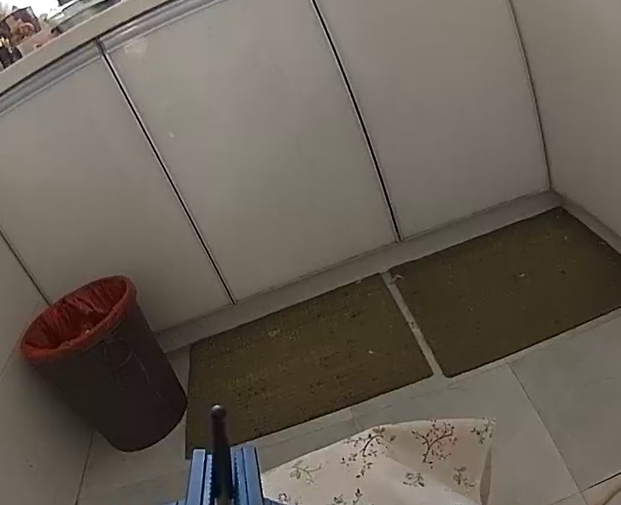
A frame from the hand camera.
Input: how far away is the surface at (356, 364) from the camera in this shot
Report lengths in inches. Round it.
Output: 40 in
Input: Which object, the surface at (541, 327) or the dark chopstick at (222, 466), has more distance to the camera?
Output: the surface at (541, 327)
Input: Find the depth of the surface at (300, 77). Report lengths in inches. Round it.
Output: 39 in
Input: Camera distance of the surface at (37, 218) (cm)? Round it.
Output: 104 cm
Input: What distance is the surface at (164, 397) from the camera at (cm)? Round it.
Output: 102 cm
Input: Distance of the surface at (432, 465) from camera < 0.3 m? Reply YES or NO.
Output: NO
